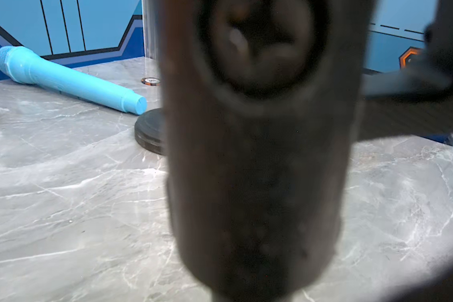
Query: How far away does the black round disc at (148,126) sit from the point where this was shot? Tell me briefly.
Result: 33.1 centimetres or so.
